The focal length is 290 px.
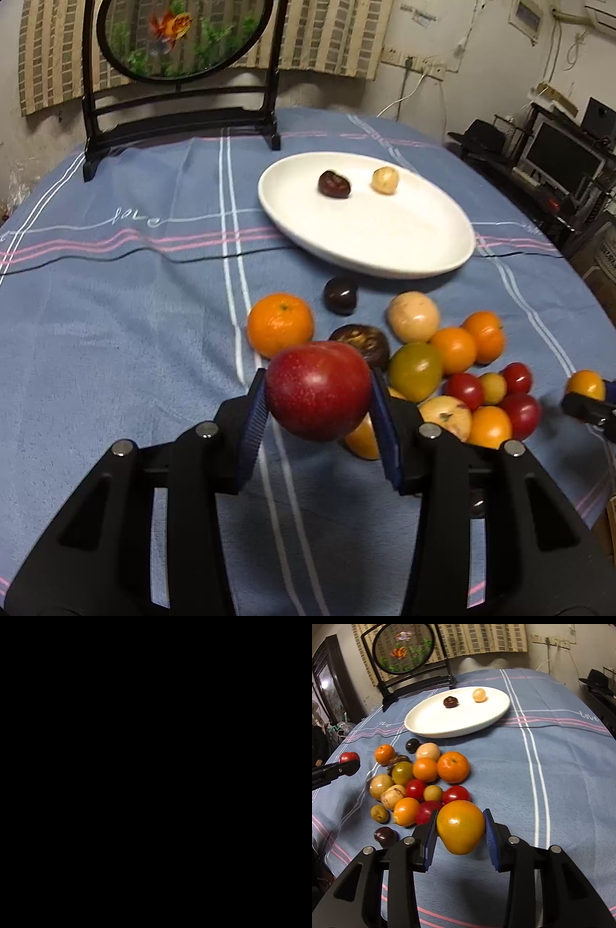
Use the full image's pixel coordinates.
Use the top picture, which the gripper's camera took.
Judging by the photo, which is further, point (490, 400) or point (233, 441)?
point (490, 400)

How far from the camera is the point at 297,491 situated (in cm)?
14.7

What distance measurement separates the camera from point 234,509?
13.3 cm

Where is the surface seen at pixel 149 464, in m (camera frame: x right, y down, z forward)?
(-0.046, 0.045, 0.065)

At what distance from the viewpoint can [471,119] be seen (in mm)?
1111

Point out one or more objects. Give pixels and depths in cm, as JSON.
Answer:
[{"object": "table", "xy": [81, 356], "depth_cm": 17.5}, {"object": "dark fruit", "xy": [335, 184], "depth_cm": 33.6}, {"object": "white oval plate", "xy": [389, 251], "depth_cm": 29.4}, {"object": "red apple", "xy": [317, 391], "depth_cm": 9.6}]

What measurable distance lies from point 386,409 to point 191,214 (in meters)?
0.300

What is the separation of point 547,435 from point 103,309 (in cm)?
39.9

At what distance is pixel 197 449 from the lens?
0.216 feet

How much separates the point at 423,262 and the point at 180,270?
0.242 meters

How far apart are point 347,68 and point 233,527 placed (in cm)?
123.1

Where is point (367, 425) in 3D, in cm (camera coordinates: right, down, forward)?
(3.3, 6.7, 15.4)

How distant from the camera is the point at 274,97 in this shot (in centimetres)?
43.1

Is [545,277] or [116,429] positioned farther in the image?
[545,277]

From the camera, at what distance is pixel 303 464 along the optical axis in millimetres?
159

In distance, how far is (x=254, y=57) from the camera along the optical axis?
0.758 m

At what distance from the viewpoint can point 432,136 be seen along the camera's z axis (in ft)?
3.854

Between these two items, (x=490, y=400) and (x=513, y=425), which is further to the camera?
(x=490, y=400)
